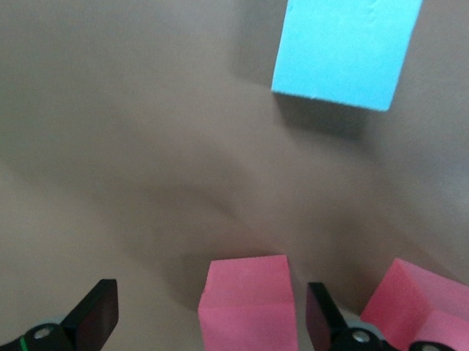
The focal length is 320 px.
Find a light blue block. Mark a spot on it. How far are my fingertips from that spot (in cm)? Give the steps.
Where the fingertips would meet: pixel (212, 298), depth: about 16.4 cm
Light blue block: pixel (349, 24), depth: about 14.5 cm
Forward = object depth - fingertip depth = 14.5 - 16.4 = -1.9 cm
Right of the fingertips: about 6.3 cm
Down from the fingertips: about -13.2 cm
Straight-line distance = sqrt(forward^2 + right^2 + down^2) = sqrt((-1.9)^2 + 6.3^2 + (-13.2)^2) = 14.7 cm
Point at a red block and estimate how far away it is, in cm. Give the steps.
Position in the image: (248, 320)
Opposite edges: (199, 321), (294, 313)
Apparent size = sqrt((294 - 199)^2 + (321 - 313)^2) = 95 px
Physical size: about 5.6 cm
Distance from the camera = focal length * physical size / apparent size = 320 * 5.6 / 95 = 18.9 cm
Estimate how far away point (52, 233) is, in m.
0.262
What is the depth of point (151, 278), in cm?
26.3
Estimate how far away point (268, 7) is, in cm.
20.0
